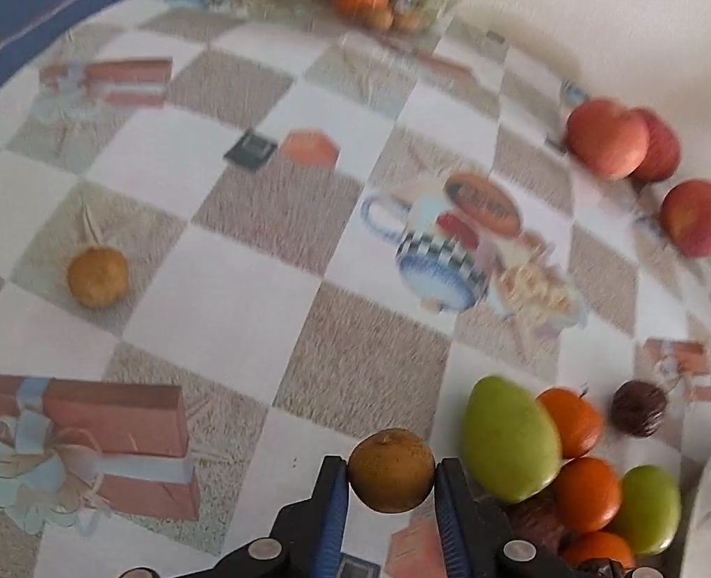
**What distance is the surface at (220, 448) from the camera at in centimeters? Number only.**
14.3

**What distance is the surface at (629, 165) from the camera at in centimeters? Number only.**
29.5

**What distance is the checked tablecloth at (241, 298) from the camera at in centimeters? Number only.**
17.3

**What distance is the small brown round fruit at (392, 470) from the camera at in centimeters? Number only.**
10.9

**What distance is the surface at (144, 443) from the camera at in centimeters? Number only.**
13.4

